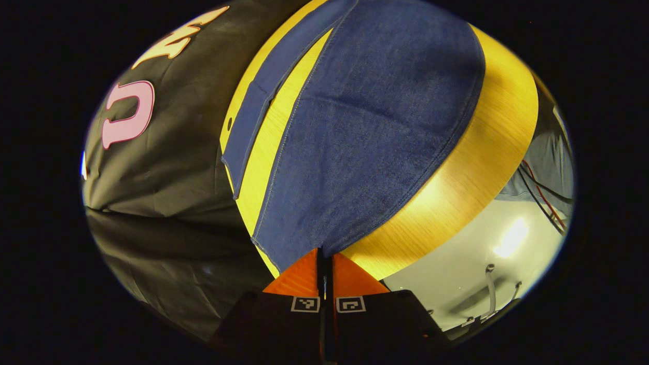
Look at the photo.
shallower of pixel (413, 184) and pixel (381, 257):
Pixel (413, 184).
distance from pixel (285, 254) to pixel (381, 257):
16.0 cm.
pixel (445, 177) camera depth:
9.5 cm.
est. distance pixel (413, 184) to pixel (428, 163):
2.2 cm.
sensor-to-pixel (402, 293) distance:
6.5 cm.
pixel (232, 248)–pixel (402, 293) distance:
76.1 cm.
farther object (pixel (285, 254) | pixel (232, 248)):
Pixel (232, 248).
